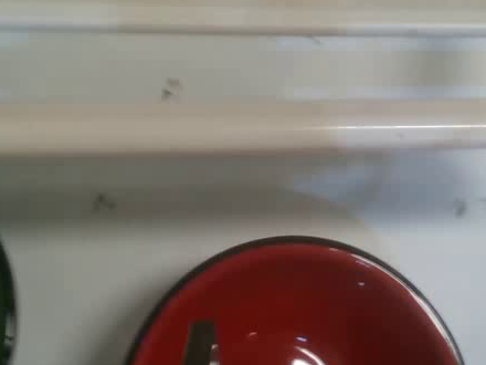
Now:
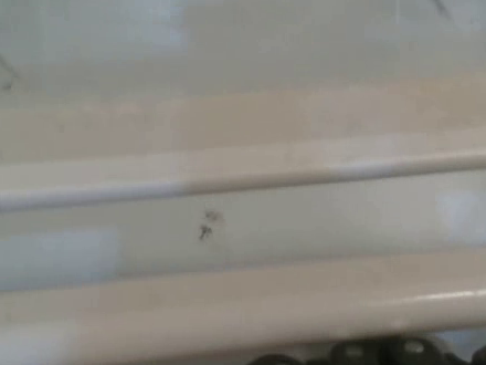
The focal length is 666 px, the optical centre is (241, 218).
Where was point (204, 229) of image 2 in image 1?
[166, 92]
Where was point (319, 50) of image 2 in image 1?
out of view
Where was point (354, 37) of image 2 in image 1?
out of view
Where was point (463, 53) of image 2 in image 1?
out of view
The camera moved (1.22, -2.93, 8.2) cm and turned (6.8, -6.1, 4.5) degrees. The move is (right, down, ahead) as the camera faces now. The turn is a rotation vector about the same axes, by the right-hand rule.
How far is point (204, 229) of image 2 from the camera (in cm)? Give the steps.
Match in image 1: (166, 92)
Lens distortion: small
With the camera's turn undone = (166, 92) rotated by (-6.8, 6.1, -4.5) degrees = (231, 176)
Disparity in y = 176 - 229 = -53 px
Pixels from centre = 176 - 218 = -42 px
Depth = (focal length × move down - pixels from centre × move ahead) / disparity = (666 × (-2.93) - (-42) × 8.2) / (-53) = (-1951.38 - (-344.4)) / (-53) = -1606.98 / (-53) = 30.3 cm
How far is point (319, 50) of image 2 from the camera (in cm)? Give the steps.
Match in image 1: out of view, so can't triangulate
Estimated depth ≈ 33.0 cm
